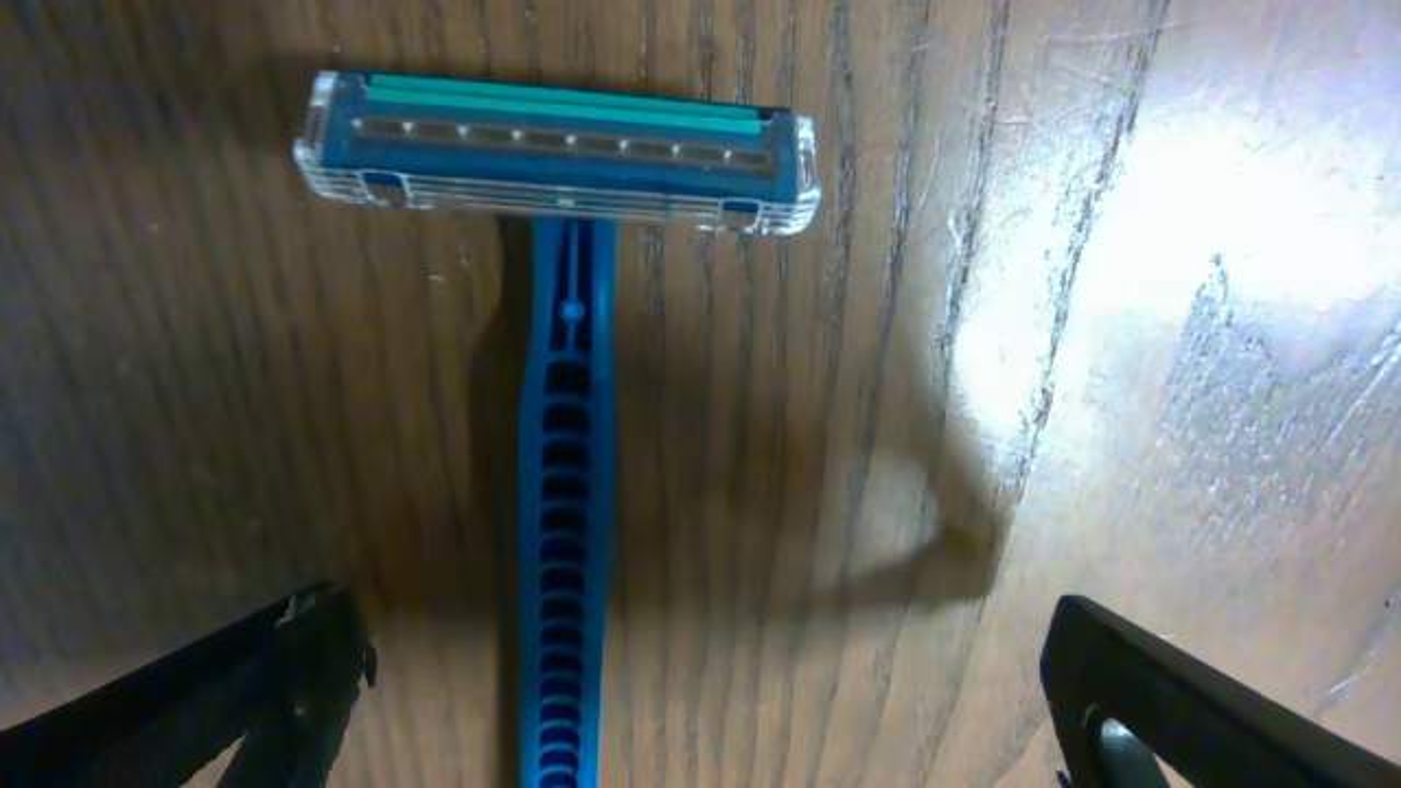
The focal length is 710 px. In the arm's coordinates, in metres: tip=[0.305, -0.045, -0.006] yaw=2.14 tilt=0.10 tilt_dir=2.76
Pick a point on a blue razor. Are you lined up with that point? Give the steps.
Blue razor: at (563, 546)
Going straight down, the gripper lands at: (688, 613)
Gap right in the picture ≈ -0.017 m
Gap up in the picture ≈ 0.017 m
Picture right, in the arm's axes = (cos(yaw), sin(yaw)) = (cos(2.14), sin(2.14)) = (-0.539, 0.842)
Picture up, in the arm's axes = (-sin(yaw), cos(yaw)) = (-0.842, -0.539)
Move = gap right * picture right + gap up * picture up = -0.017 * (-0.539, 0.842) + 0.017 * (-0.842, -0.539) = (-0.005, -0.023) m
Target = tip + move = (0.305, -0.045) + (-0.005, -0.023) = (0.300, -0.068) m
Length of the move = sqrt((-0.005)^2 + (-0.023)^2) = 0.024 m
Lined up (within 0.02 m)? 0.024 >= 0.02, so no
